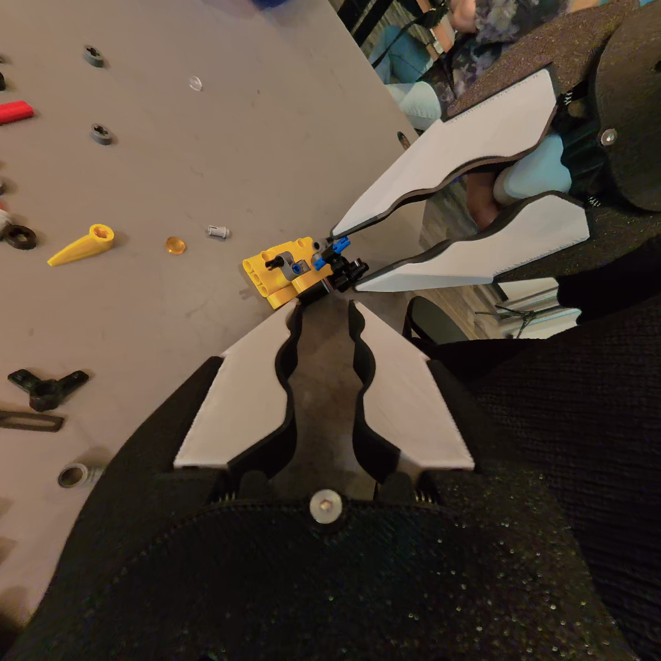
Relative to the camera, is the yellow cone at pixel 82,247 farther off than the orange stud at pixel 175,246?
no
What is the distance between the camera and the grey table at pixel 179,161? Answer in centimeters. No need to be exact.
15 centimeters
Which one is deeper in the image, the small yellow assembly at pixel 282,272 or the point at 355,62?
the point at 355,62
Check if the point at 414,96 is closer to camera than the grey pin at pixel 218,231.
no
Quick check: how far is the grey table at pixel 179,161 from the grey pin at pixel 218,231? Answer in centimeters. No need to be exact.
4 centimeters
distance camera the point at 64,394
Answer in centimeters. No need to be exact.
9 centimeters
